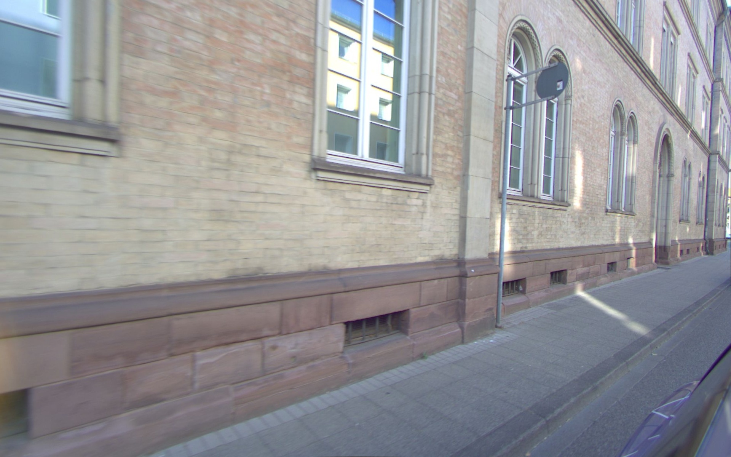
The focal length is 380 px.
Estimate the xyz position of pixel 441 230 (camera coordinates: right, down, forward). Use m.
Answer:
(0.91, 0.08, 4.26)

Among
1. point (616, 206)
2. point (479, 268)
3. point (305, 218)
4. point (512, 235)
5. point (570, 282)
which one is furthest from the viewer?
point (616, 206)

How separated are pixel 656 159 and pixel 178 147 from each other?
15148 mm

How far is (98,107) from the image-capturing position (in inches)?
81.0

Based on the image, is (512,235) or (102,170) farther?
(512,235)

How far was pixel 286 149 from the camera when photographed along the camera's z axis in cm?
289

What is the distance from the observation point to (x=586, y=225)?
327 inches

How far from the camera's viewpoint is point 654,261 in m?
12.5

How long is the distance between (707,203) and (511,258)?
2398 cm

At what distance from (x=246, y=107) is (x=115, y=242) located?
1.18 m

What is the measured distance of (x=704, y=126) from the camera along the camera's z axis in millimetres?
19784

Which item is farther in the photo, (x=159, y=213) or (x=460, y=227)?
(x=460, y=227)

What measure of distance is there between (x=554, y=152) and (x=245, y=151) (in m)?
6.90

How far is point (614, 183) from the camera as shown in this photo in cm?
1029

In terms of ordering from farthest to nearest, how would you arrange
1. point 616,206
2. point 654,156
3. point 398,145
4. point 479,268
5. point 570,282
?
point 654,156 → point 616,206 → point 570,282 → point 479,268 → point 398,145

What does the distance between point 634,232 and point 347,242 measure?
11.2 meters

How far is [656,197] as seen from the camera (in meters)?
12.7

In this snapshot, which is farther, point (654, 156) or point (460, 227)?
point (654, 156)

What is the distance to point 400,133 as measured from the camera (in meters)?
4.11

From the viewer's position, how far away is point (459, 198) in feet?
14.6

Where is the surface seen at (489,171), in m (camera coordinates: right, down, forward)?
(1.62, -0.64, 4.75)

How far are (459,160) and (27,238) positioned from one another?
390 cm

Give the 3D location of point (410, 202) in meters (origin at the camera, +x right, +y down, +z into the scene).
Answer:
(0.51, -0.21, 3.90)
